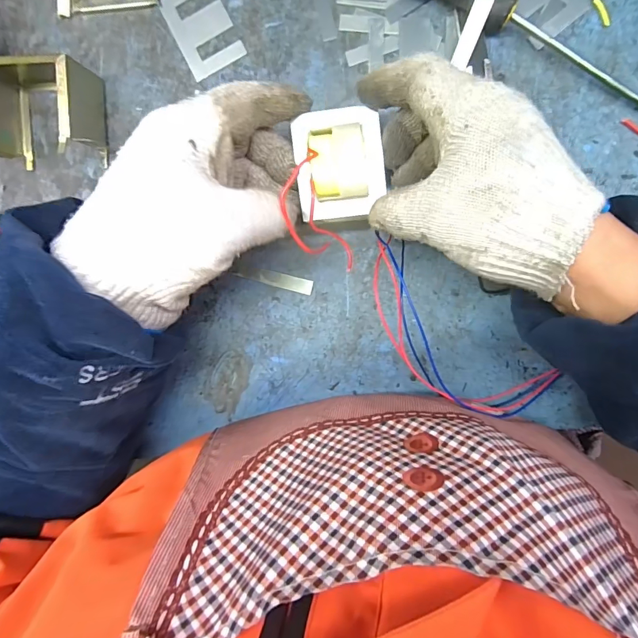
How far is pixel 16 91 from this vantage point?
1.064ft

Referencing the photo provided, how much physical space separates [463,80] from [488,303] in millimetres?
163

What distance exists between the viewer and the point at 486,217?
0.584 ft

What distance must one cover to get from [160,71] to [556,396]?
38.7 cm

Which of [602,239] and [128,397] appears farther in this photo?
[128,397]

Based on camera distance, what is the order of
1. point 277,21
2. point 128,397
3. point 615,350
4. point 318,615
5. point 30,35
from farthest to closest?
1. point 30,35
2. point 277,21
3. point 128,397
4. point 615,350
5. point 318,615

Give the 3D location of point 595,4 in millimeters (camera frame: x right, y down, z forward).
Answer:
(192, -219, 248)

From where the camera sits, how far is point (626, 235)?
0.180 m

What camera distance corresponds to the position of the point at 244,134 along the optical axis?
22.0cm

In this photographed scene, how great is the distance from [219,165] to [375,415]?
0.161 m

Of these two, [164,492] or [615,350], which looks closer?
[615,350]

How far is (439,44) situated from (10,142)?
0.331 metres

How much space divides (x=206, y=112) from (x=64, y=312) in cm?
11.5

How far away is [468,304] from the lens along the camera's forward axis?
11.69 inches

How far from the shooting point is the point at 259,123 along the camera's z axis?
22.9 centimetres

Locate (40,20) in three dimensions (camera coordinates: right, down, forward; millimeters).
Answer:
(-211, -230, 320)

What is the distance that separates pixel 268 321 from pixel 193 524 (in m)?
0.151

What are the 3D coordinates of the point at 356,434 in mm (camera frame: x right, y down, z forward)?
(22, 61, 221)

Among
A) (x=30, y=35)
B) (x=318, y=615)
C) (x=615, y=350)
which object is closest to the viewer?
(x=318, y=615)

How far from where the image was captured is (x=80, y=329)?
0.647 ft

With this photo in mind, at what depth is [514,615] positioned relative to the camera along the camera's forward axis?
0.522ft

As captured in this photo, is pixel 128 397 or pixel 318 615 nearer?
pixel 318 615

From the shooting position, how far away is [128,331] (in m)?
0.202
